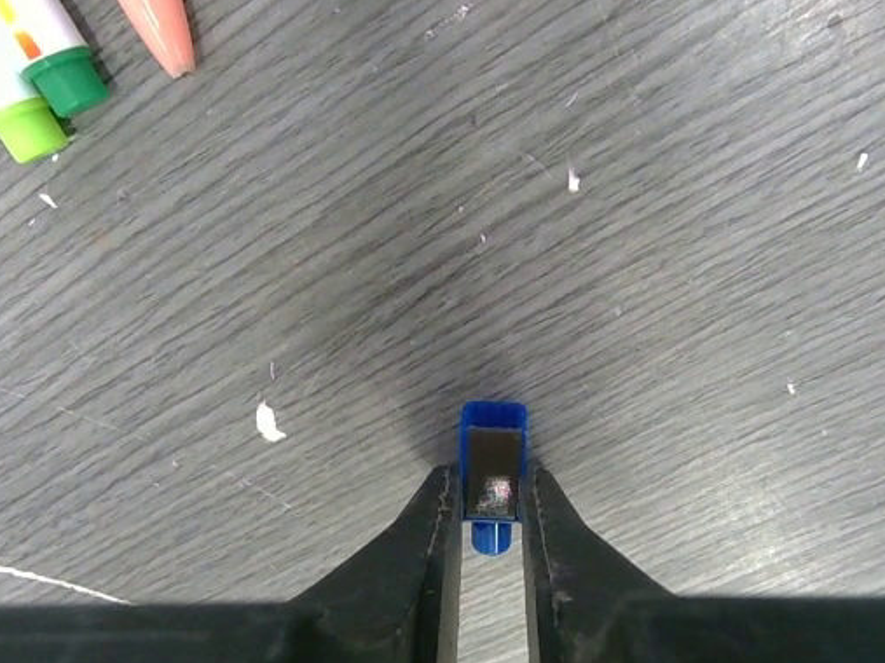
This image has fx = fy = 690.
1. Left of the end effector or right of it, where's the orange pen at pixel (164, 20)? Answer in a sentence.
To grasp the orange pen at pixel (164, 20), the jaws have to slide left.
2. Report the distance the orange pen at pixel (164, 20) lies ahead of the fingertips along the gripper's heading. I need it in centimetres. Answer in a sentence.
In the pointing direction, the distance still to close between the jaws and the orange pen at pixel (164, 20) is 2.8 centimetres.
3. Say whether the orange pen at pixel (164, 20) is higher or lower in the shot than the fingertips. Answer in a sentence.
In the shot, the orange pen at pixel (164, 20) appears higher than the fingertips.
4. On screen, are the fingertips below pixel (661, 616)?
No.
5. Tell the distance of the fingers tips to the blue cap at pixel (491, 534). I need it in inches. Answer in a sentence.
From the fingertips, the distance to the blue cap at pixel (491, 534) comes to 0.5 inches.
